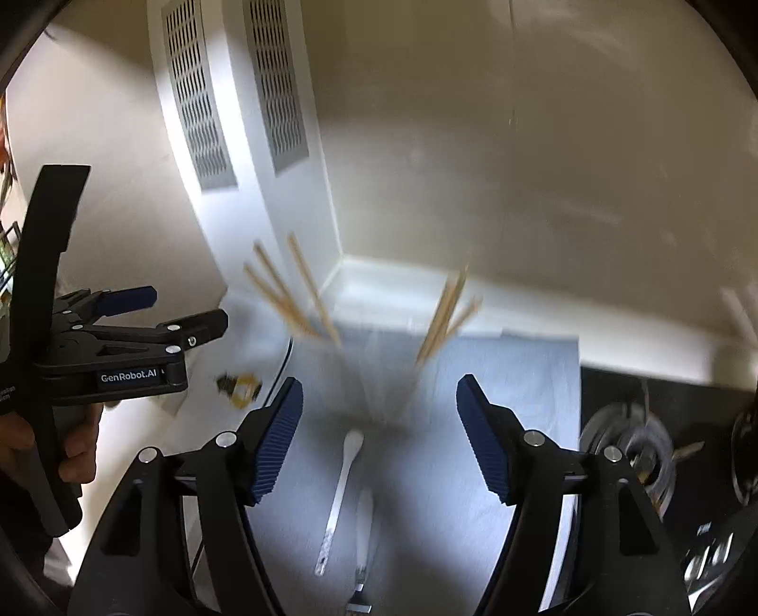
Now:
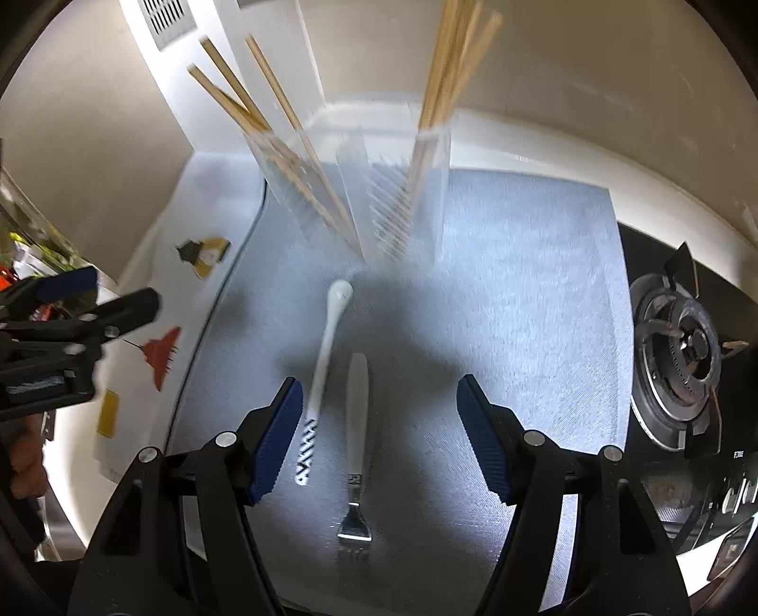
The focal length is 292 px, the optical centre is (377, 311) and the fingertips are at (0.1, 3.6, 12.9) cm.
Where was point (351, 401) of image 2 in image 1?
[360, 520]
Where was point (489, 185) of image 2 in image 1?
[473, 349]
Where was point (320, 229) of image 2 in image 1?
[338, 391]
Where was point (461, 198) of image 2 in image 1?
[450, 363]
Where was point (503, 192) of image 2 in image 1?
[484, 356]
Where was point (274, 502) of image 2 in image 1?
[296, 583]
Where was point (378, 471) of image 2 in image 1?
[378, 567]
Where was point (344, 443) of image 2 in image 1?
[353, 548]
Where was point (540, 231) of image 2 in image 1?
[511, 391]
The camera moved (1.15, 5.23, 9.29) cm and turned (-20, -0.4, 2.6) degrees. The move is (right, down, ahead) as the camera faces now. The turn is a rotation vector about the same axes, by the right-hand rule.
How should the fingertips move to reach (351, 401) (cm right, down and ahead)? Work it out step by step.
Match in image 1: (360, 520)
Lens distortion: noticeable, but triangulation still works here
With the camera's turn undone = (360, 520) rotated by (20, 0.4, -2.6) degrees = (370, 393)
Shift in x = 370 − 351 = 19 px
Pixels from centre = 370 − 377 = -7 px
Depth = (focal length × move right − pixels from centre × move ahead) / shift = (292 × 1.15 − (-7) × 9.29) / 19 = (335.8 − (-65.03)) / 19 = 400.83 / 19 = 21.1 cm
Right of the camera ≈ -1.9 cm
Down from the camera ≈ 6.7 cm
Offset = (right, down, depth) − fingertips = (-1.9, 6.7, 21.1) − (0.1, 3.6, 12.9) = (-2.0, 3.1, 8.2) cm
Is that point where the fingertips would close? no
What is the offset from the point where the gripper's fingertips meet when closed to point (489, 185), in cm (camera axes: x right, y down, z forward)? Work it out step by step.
Match in image 1: (473, 349)
Lens distortion: too large to triangulate
Depth ≈ 28.8 cm
Right of the camera ≈ 12.5 cm
Down from the camera ≈ -14.2 cm
Offset = (right, down, depth) − fingertips = (12.5, -14.2, 28.8) − (0.1, 3.6, 12.9) = (12.4, -17.8, 15.9) cm
Is that point where the fingertips would close? no
